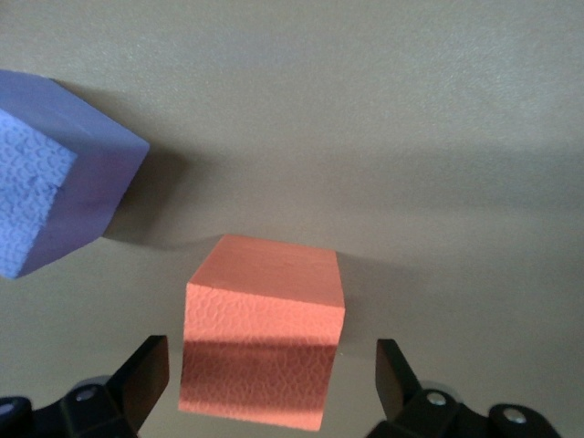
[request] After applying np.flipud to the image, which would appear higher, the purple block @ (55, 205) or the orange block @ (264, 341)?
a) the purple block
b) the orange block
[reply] b)
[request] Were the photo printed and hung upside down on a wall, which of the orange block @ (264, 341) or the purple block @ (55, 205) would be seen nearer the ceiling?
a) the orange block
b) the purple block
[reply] a)
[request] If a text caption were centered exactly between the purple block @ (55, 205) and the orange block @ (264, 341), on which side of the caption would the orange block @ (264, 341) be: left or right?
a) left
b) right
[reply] b)
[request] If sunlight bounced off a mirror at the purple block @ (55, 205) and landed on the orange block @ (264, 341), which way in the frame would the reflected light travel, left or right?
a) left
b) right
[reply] b)
